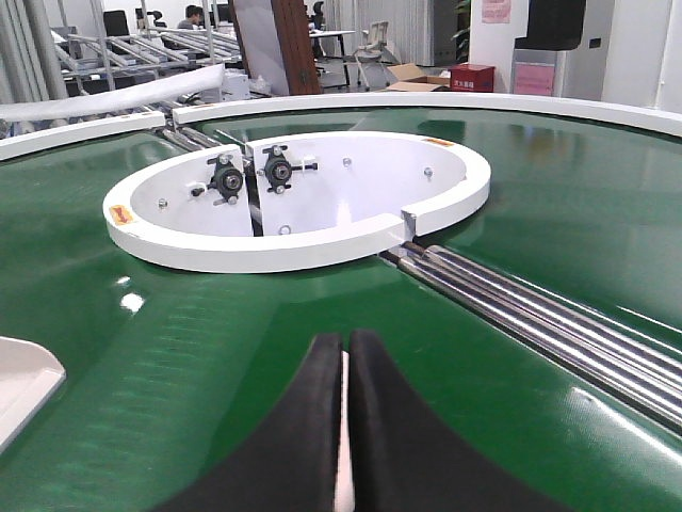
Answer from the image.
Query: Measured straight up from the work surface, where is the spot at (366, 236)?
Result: 3.6 cm
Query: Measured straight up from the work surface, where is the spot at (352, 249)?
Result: 2.3 cm
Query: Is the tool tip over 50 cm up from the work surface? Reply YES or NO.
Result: NO
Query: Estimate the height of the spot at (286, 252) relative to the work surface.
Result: 3.3 cm
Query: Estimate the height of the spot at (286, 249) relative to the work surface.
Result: 3.7 cm
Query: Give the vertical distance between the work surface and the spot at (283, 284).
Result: 0.0 cm
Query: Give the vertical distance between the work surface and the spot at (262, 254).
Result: 3.2 cm
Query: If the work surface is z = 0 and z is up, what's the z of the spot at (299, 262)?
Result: 1.8 cm
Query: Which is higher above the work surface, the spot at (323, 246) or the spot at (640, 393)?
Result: the spot at (323, 246)
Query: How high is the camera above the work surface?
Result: 30.6 cm
